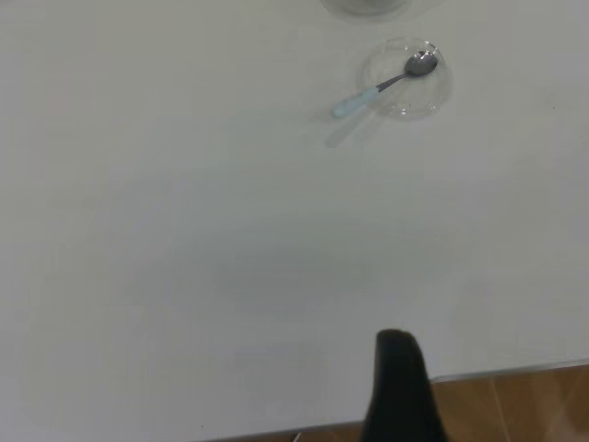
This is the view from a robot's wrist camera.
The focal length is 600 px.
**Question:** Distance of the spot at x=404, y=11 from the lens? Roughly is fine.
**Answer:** 622 millimetres

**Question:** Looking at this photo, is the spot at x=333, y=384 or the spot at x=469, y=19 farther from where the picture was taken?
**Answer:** the spot at x=469, y=19

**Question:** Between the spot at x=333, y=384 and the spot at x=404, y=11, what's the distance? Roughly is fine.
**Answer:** 385 millimetres

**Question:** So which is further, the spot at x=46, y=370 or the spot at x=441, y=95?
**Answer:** the spot at x=441, y=95

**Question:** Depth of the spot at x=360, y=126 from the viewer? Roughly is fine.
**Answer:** 560 millimetres

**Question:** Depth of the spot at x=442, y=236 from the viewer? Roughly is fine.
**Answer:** 508 millimetres

